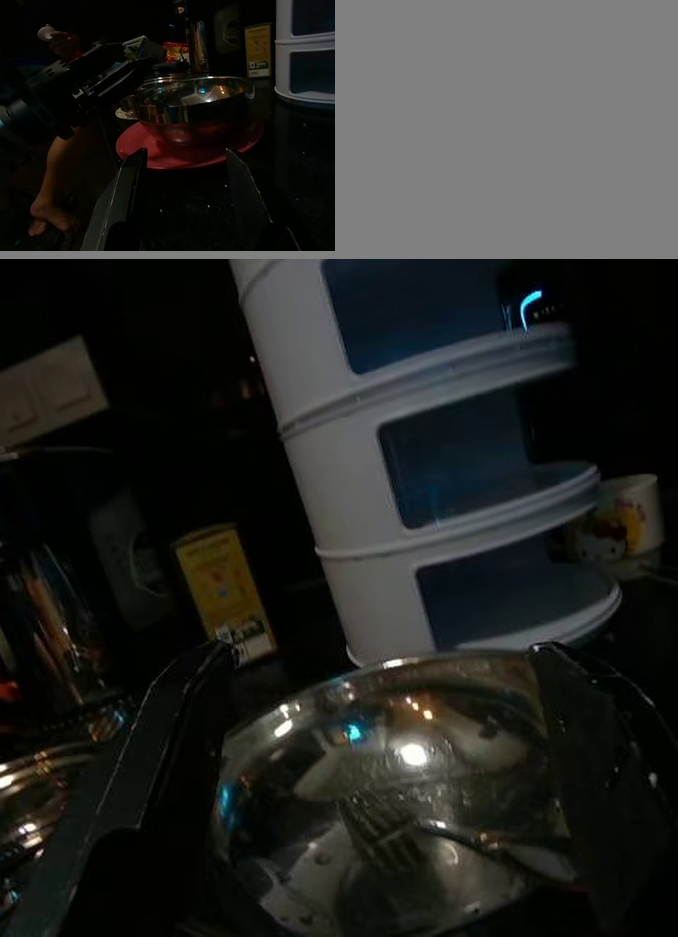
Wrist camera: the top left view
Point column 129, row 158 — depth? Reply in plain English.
About 9.7cm from the camera.
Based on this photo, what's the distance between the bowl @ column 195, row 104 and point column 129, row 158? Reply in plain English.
Roughly 14.9cm.
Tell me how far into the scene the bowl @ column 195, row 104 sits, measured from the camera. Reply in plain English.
Approximately 23.3cm.
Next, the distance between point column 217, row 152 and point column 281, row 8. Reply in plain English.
Somewhere around 29.2cm.
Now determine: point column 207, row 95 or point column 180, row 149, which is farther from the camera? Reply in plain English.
I'd go with point column 207, row 95.
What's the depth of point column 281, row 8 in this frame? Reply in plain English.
Looks like 36.7cm.
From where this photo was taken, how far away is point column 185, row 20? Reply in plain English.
The depth is 58.9cm.
